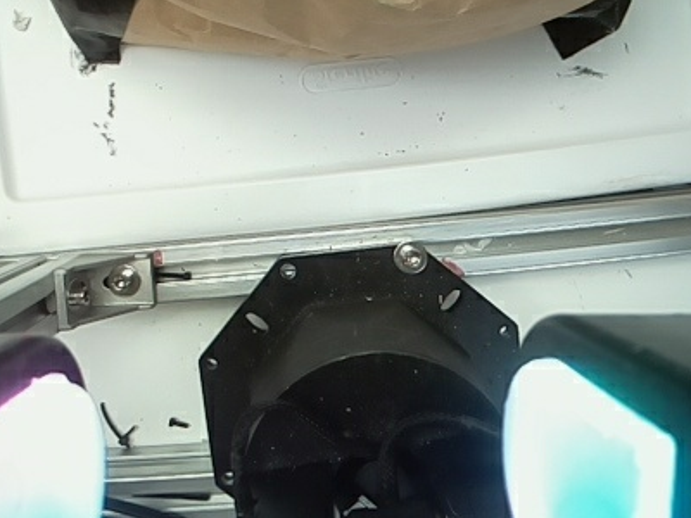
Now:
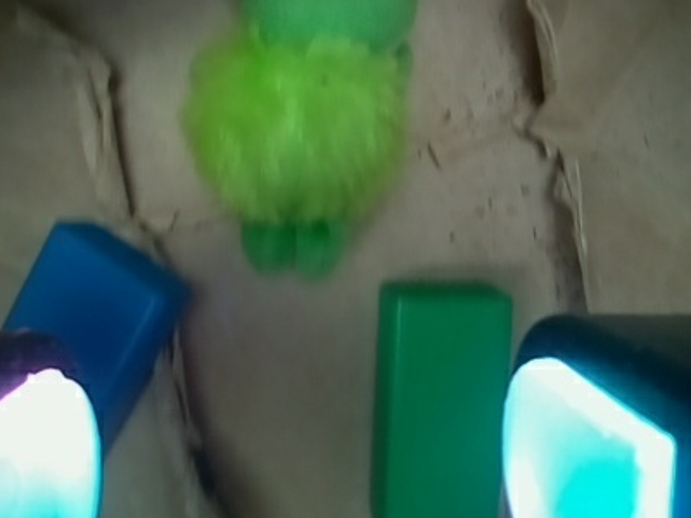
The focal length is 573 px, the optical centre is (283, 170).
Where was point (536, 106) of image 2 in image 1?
out of view
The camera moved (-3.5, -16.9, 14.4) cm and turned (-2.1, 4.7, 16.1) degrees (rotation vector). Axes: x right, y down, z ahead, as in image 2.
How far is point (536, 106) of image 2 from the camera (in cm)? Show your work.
Match in image 1: out of view, so can't triangulate
Depth ≈ 11.6 cm
